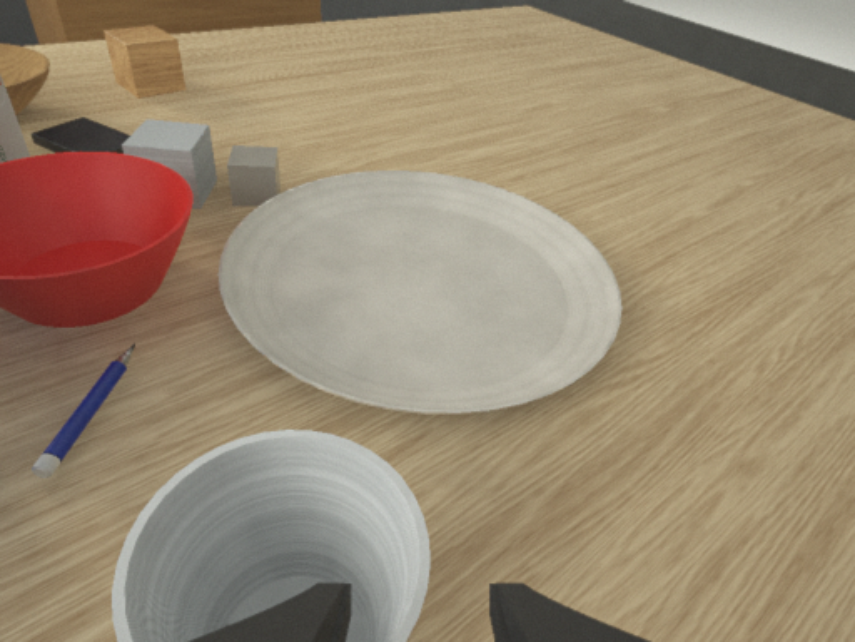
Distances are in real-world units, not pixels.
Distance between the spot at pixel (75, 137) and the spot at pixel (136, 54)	0.133m
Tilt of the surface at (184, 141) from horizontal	1°
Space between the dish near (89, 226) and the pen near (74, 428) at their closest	0.026m
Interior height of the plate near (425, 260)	0.017m
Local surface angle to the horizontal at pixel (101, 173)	67°
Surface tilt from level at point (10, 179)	68°
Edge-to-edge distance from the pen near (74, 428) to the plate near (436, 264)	0.052m
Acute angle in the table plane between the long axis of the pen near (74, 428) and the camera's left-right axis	84°
